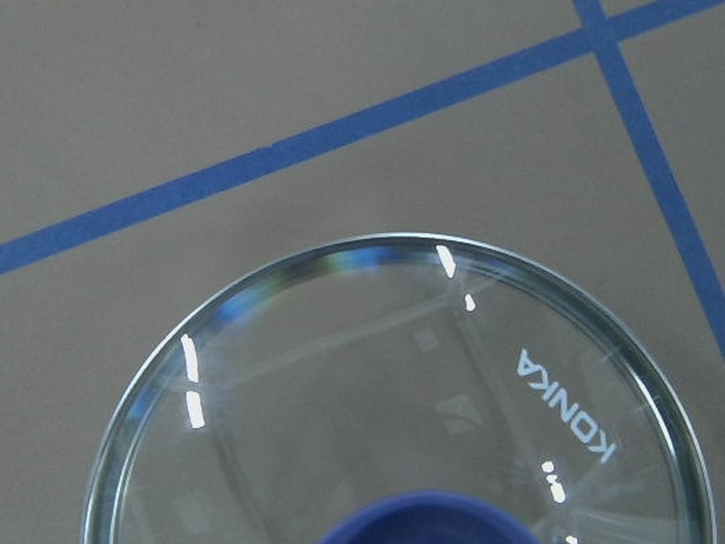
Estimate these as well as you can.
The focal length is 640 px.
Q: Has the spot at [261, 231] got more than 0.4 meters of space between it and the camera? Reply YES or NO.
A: NO
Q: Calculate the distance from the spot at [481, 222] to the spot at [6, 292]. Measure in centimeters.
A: About 17.1 centimeters
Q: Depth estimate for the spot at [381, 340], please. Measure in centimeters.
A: About 21.9 centimeters
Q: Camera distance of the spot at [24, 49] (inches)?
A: About 9.1 inches
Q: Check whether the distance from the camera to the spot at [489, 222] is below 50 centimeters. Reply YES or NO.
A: YES
